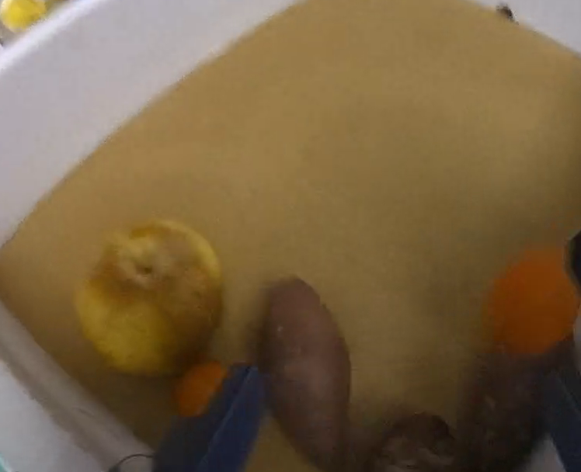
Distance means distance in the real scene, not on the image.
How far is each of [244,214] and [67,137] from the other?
0.390 feet

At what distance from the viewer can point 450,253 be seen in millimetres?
249

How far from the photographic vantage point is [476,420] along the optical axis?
0.593 ft

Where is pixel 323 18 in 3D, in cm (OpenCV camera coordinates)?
(2.0, -17.6, 36.1)

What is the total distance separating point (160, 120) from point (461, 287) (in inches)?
8.31

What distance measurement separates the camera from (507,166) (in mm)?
283

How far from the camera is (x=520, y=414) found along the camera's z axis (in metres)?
0.169

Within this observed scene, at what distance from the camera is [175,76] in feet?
1.027

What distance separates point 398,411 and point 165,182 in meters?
0.178

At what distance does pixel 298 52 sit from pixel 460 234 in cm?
18.2

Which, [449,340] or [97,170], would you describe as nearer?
[449,340]

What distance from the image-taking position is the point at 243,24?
0.340 metres

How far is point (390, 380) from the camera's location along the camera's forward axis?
214 millimetres

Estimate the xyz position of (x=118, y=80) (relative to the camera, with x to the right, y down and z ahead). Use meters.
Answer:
(-0.109, -0.093, 0.271)

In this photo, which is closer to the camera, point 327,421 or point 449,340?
point 327,421

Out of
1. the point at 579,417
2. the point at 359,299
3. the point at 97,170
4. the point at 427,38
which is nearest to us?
the point at 579,417

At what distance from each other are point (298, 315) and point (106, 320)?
0.260 feet

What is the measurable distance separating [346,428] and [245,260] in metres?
0.101

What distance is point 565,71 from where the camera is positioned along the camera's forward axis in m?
0.343

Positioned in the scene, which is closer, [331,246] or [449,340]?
[449,340]

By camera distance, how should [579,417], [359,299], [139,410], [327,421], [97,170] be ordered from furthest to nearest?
[97,170]
[359,299]
[139,410]
[327,421]
[579,417]

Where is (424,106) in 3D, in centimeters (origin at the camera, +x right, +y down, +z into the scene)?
(8.9, -8.9, 30.9)

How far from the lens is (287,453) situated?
0.196 meters
